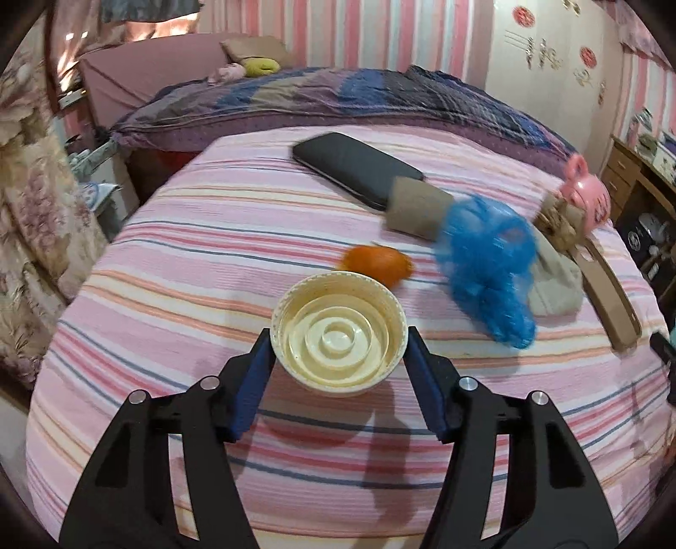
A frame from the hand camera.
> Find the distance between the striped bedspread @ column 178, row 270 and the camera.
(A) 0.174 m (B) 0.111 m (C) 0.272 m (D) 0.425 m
(A)
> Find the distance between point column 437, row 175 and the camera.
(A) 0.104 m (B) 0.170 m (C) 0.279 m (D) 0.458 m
(C)
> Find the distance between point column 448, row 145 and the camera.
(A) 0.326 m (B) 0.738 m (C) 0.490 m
(A)
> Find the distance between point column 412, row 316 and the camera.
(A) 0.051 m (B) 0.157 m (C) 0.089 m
(B)
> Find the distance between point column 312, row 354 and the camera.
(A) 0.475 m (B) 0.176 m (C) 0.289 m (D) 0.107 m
(D)
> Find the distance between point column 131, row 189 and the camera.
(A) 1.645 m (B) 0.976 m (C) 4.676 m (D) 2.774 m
(B)
